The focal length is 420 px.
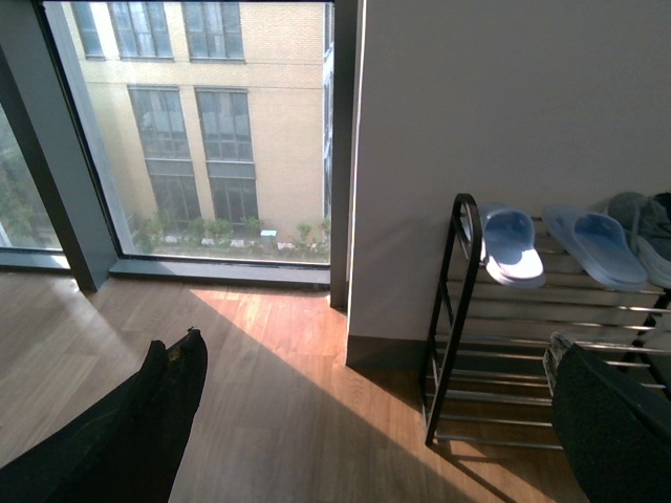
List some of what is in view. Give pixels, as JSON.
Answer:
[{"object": "large window", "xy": [177, 126]}]

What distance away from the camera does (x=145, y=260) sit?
1.46 meters

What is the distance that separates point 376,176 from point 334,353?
1.725 feet

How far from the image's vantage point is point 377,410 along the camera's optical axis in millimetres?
918

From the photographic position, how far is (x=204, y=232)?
1.40m

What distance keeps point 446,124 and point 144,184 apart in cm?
103.8

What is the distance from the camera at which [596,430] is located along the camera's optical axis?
0.08m

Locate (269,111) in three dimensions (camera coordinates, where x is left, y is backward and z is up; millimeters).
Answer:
(176, -1137, 396)

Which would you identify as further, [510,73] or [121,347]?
[121,347]

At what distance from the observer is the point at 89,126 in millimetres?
1208

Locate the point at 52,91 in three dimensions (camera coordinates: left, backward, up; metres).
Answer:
(0.754, -1.108, 0.443)

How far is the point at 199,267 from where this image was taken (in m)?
1.40

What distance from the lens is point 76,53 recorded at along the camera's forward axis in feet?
3.67

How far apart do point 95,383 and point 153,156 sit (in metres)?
0.66

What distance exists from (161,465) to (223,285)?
1296 millimetres

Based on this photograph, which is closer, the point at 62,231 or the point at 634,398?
the point at 634,398

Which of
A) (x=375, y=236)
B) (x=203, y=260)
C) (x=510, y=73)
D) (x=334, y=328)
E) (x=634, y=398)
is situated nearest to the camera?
(x=634, y=398)

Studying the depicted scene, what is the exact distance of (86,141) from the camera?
4.004ft
